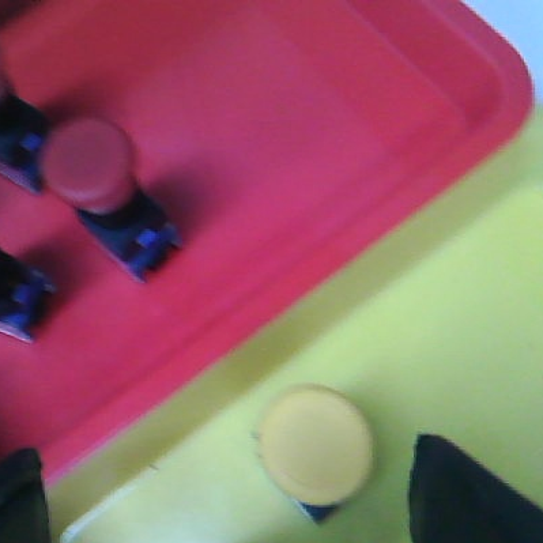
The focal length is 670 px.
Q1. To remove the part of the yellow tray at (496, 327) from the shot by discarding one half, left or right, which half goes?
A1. right

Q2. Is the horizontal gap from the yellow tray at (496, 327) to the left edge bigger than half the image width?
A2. yes

